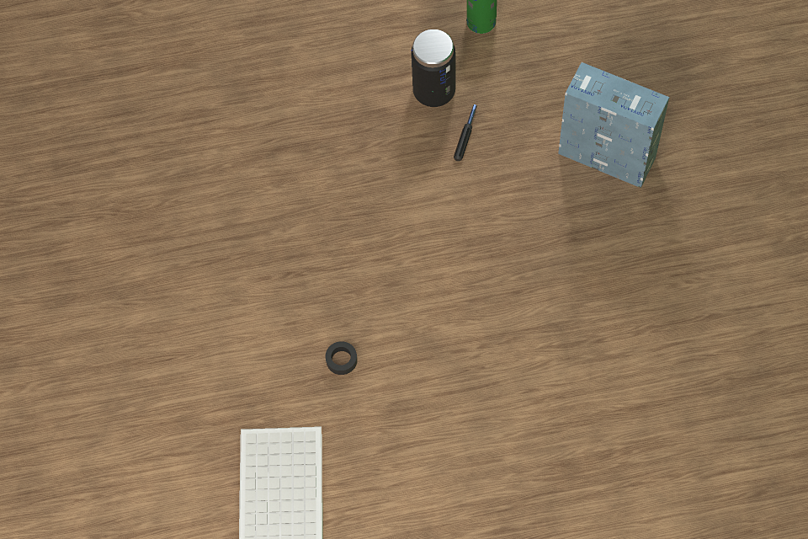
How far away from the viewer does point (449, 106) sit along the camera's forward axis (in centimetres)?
294.2

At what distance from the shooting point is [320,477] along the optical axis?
2654mm

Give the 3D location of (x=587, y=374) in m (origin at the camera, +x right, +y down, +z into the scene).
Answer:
(0.297, 0.170, 2.728)

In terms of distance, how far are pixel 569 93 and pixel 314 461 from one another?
2.350ft

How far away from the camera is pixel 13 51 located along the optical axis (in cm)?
301.5

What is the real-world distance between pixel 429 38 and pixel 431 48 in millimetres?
20

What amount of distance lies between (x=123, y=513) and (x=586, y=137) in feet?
3.187

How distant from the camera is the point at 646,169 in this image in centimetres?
283.1

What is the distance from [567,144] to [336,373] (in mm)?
556

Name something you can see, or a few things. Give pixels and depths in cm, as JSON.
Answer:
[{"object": "screwdriver", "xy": [465, 136], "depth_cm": 289.9}, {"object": "jar", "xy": [433, 67], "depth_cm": 282.5}]

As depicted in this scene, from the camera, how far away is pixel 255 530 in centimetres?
262.1

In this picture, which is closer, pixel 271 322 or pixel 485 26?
pixel 271 322

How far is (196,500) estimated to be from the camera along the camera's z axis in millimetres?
2659

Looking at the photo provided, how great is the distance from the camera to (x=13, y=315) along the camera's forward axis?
9.188 feet

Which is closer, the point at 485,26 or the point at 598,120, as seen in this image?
the point at 598,120

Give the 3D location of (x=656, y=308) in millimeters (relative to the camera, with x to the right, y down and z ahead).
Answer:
(415, 64, 2772)

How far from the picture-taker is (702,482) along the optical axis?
8.685 ft
